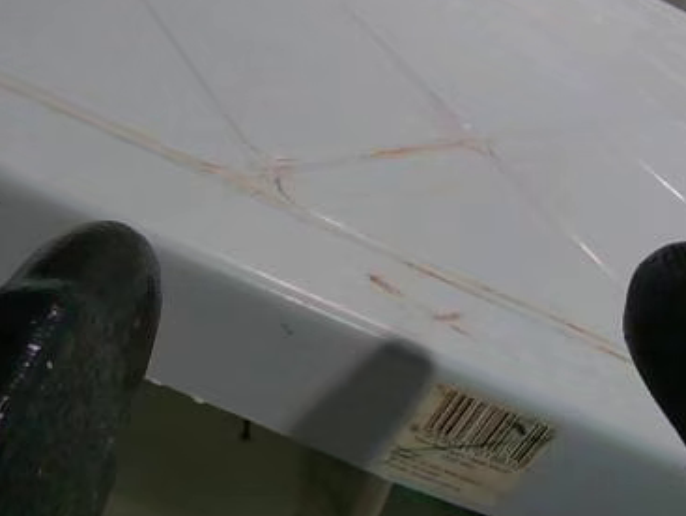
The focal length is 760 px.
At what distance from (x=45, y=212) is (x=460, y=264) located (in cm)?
10.2

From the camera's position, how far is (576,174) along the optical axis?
28.8 cm

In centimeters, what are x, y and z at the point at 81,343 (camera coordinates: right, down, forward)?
(-2.5, 0.8, 7.4)

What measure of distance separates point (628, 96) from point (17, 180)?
356 millimetres

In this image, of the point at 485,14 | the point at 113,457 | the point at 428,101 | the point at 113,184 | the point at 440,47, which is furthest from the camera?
the point at 485,14

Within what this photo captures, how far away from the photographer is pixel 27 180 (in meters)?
0.154

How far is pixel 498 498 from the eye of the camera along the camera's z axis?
0.621 feet

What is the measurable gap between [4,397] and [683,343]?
7.4cm

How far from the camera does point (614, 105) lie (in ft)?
1.281

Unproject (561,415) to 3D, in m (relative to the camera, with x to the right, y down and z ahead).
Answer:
(0.050, 0.036, 0.175)

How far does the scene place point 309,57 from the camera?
26.2 centimetres

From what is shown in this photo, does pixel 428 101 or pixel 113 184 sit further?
pixel 428 101

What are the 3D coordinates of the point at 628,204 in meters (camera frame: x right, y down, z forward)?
(0.109, -0.021, 0.287)

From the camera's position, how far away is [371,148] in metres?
0.228

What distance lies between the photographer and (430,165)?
0.237 meters

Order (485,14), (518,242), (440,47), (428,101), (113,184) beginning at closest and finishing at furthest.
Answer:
(113,184)
(518,242)
(428,101)
(440,47)
(485,14)

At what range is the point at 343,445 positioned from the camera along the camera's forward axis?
0.184 meters

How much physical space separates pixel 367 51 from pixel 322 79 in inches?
1.92

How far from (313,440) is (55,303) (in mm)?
118

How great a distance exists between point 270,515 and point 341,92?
2.592ft

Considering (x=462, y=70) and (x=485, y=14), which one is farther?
(x=485, y=14)

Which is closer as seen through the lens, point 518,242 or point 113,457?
point 113,457

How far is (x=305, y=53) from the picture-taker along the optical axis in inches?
10.37
